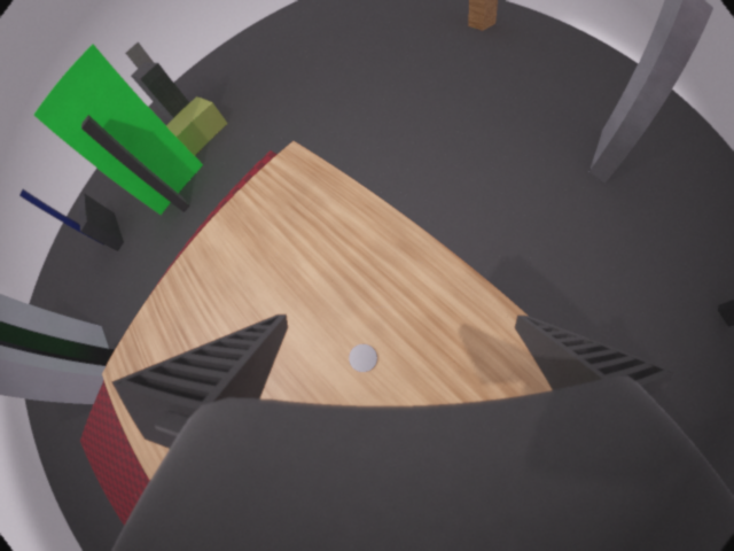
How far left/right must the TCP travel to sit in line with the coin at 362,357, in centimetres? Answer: 2.0 centimetres to the left
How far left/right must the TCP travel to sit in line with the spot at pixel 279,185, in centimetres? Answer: 11.3 centimetres to the left
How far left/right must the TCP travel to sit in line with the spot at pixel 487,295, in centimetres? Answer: 7.8 centimetres to the right
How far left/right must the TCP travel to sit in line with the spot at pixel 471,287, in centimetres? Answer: 6.6 centimetres to the right
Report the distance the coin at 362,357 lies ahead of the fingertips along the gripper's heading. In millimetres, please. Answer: 81 millimetres
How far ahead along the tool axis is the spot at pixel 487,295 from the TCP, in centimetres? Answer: 9.8 centimetres
